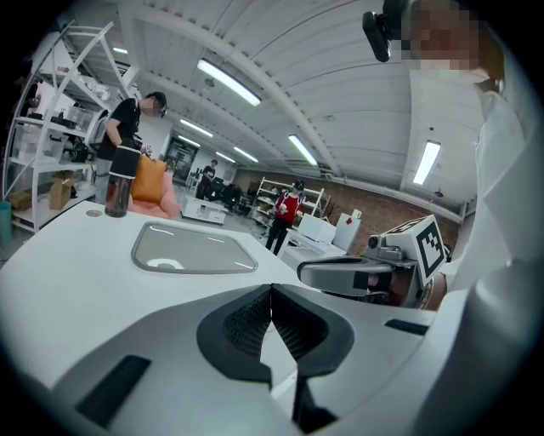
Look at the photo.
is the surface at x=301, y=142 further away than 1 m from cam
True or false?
True

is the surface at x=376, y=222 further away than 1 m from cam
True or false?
True

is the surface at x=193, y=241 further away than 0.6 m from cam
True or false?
False

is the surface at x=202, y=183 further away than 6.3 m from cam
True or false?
False

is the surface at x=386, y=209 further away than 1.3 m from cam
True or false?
True

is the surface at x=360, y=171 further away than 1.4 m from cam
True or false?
True

